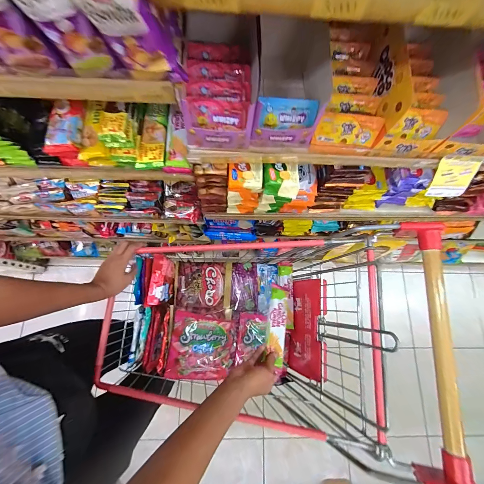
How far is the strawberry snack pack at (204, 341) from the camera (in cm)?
68.7
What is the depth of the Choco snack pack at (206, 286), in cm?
74.9
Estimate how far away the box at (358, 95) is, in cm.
43.7
